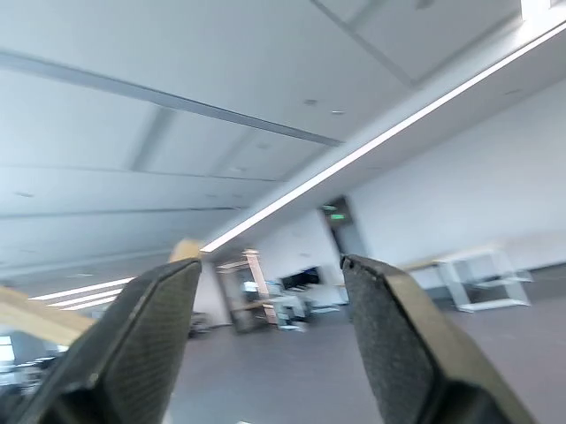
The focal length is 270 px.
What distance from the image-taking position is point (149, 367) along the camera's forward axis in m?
0.06

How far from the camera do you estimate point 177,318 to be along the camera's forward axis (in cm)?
7.7

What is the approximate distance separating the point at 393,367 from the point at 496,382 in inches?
0.83

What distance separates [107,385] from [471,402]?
0.221 feet

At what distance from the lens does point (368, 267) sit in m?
0.08

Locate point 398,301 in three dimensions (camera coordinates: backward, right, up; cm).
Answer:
(-6.4, 2.8, -1.7)

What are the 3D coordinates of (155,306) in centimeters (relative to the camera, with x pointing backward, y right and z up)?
(-6.6, -3.1, -1.9)

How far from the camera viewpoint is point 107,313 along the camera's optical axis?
63 millimetres

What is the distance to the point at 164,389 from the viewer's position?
0.07m

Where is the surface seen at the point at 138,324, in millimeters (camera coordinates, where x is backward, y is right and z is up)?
(-60, -32, -21)

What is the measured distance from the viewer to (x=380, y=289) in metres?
0.07

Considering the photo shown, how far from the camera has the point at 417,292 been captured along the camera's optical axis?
0.221 ft

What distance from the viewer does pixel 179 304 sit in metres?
0.08

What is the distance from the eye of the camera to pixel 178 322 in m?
0.08

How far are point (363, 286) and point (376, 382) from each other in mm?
26
